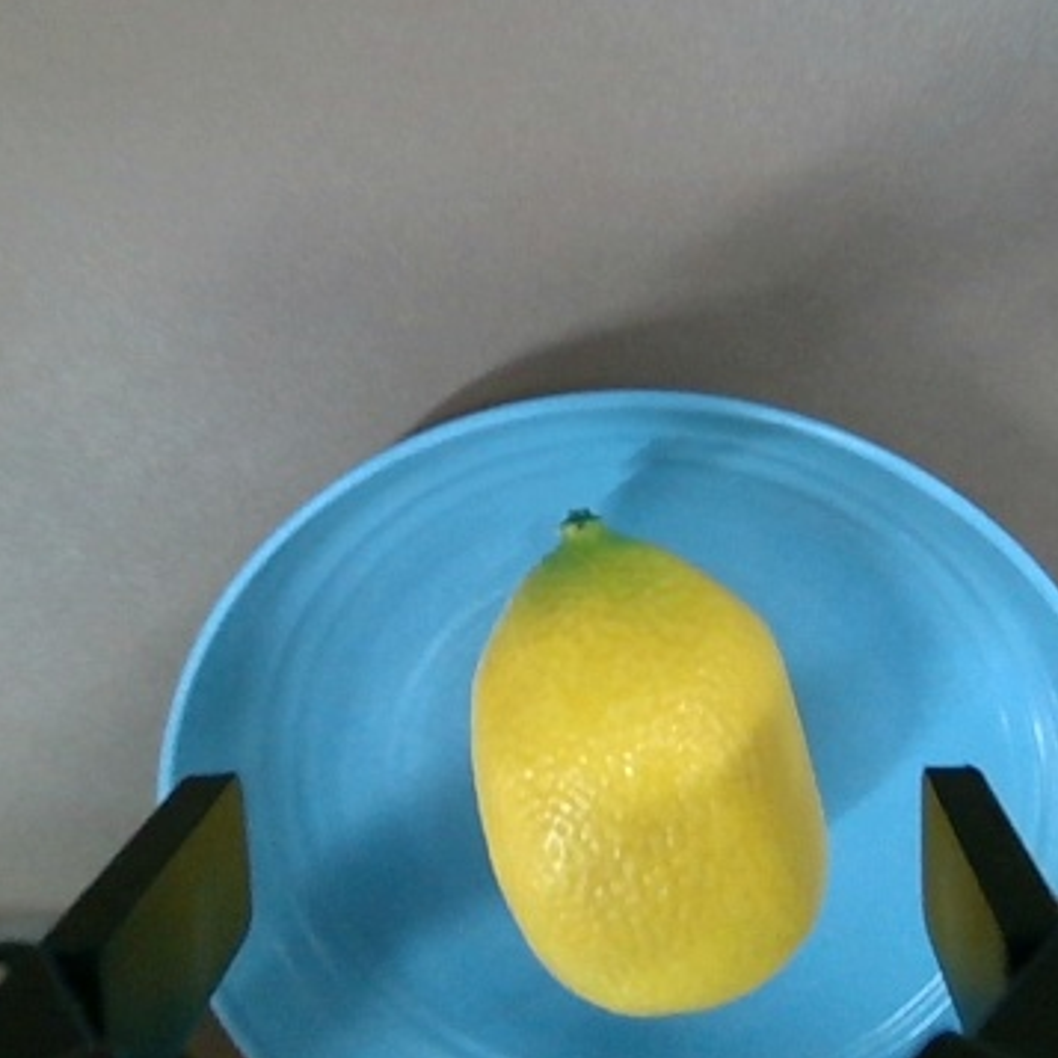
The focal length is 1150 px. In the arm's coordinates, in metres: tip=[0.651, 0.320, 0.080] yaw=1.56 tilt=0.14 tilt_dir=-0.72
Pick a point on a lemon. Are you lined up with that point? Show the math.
Lemon: at (647, 766)
Spot straight below the gripper: (604, 717)
Gap right in the image: about 0.007 m
Gap up in the image: about -0.007 m
Image right, in the arm's axes = (cos(yaw), sin(yaw)) = (cos(1.56), sin(1.56)) = (0.011, 1.000)
Image up, in the arm's axes = (-sin(yaw), cos(yaw)) = (-1.000, 0.011)
Move = gap right * image right + gap up * image up = 0.007 * (0.011, 1.000) + (-0.007) * (-1.000, 0.011) = (0.007, 0.007) m
Goal = tip + move = (0.651, 0.320) + (0.007, 0.007) = (0.658, 0.327) m
Length of the move = sqrt(0.007^2 + 0.007^2) = 0.010 m
Lined up (within 0.02 m)? 0.010 < 0.02, so yes
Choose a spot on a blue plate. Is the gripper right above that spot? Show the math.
Blue plate: at (964, 632)
Spot straight below the gripper: (604, 717)
Gap right in the image: about 0.066 m
Gap up in the image: about -0.008 m (measured in the arm's xy plane; from this camera angle, the point appears above the landing spot)
Image right, in the arm's axes = (cos(yaw), sin(yaw)) = (cos(1.56), sin(1.56)) = (0.011, 1.000)
Image up, in the arm's axes = (-sin(yaw), cos(yaw)) = (-1.000, 0.011)
Move = gap right * image right + gap up * image up = 0.066 * (0.011, 1.000) + (-0.008) * (-1.000, 0.011) = (0.009, 0.066) m
Goal = tip + move = (0.651, 0.320) + (0.009, 0.066) = (0.660, 0.386) m
Length of the move = sqrt(0.009^2 + 0.066^2) = 0.067 m
Lined up (within 0.02 m)? 0.067 >= 0.02, so no
